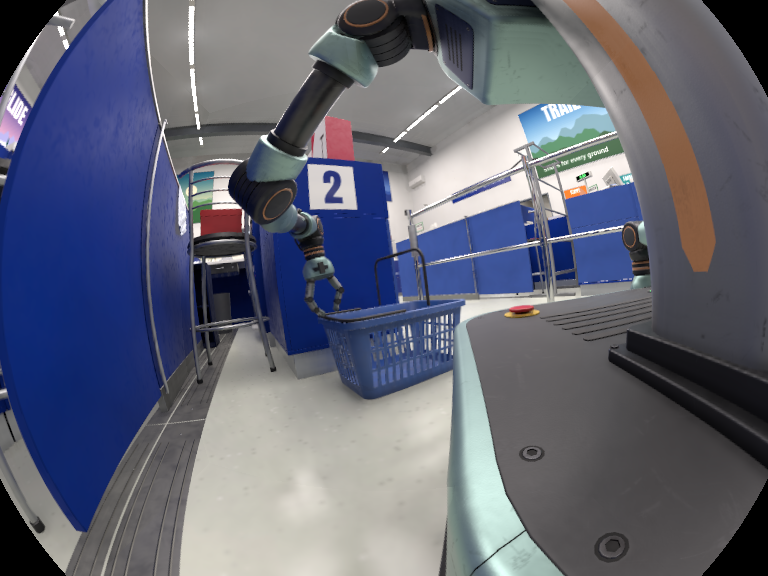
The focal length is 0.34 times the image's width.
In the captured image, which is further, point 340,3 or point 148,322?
point 340,3

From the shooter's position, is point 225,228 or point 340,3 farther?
point 340,3

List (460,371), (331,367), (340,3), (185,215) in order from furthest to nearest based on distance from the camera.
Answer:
(340,3)
(185,215)
(331,367)
(460,371)

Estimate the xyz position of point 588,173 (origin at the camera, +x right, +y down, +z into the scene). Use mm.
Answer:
(2205, -1234, 1976)

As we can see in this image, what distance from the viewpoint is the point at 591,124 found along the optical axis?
3.695m

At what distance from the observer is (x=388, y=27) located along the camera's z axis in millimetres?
216

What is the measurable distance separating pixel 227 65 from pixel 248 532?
647.1 centimetres

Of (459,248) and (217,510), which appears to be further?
(459,248)

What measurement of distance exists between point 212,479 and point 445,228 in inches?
130.99

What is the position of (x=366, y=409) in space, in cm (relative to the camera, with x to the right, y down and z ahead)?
(-4.5, 31.1, 61.0)

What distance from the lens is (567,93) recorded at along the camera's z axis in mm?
199

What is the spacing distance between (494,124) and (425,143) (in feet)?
9.223

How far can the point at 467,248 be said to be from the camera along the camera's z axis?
2955 mm

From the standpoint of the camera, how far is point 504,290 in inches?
100.84

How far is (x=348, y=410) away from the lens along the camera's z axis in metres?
0.612

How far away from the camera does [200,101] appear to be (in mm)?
3871

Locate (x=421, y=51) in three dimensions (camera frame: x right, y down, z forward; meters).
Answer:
(0.804, -5.072, 3.856)

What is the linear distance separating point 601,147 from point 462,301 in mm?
6284

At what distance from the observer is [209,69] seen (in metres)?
3.065

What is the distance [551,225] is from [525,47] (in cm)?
326.9

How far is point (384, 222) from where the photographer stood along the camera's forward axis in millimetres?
1097

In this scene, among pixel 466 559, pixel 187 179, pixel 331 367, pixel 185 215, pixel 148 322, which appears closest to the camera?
pixel 466 559

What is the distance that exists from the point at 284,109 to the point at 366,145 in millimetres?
3396
